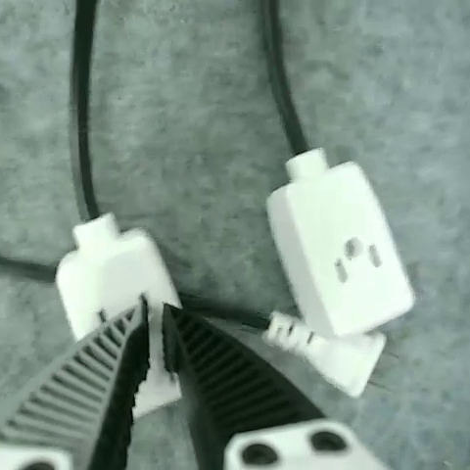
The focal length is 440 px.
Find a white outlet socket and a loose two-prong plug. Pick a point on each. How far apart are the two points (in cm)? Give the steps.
White outlet socket: at (115, 282), depth ≈ 12.7 cm
Loose two-prong plug: at (331, 351), depth ≈ 14.8 cm
Gap across the image ≈ 7.3 cm
Depth gap = 14.8 - 12.7 = 2.1 cm
Straight-line distance = sqrt(gap across the image^2 + depth gap^2) = sqrt(7.3^2 + 2.1^2) = 7.6 cm
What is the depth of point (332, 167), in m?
0.152
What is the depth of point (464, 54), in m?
0.159
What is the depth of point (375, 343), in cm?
14.9
